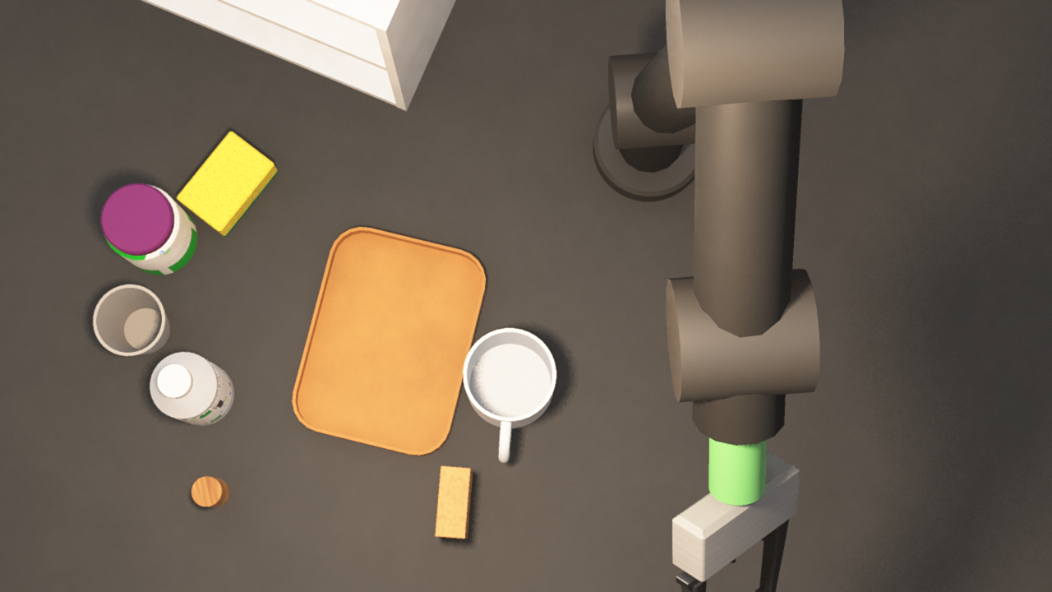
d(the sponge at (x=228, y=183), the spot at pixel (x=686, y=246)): 0.46m
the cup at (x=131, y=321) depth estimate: 1.71m
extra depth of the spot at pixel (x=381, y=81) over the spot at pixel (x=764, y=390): 0.58m
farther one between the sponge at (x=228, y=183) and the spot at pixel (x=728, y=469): the sponge at (x=228, y=183)
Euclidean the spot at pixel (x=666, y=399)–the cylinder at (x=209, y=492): 0.45m
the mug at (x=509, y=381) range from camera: 1.70m
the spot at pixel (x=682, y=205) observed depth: 1.73m
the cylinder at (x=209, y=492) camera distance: 1.64m
